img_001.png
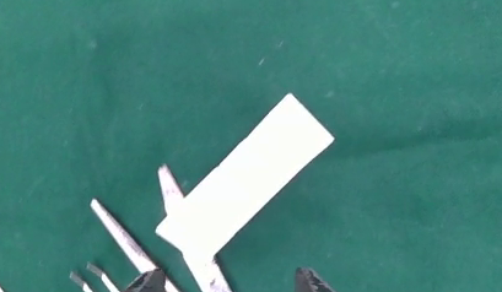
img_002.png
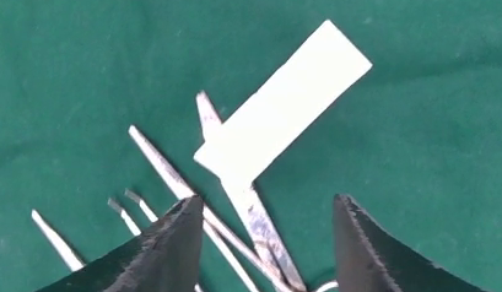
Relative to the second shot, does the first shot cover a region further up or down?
up

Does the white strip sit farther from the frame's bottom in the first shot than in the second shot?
no

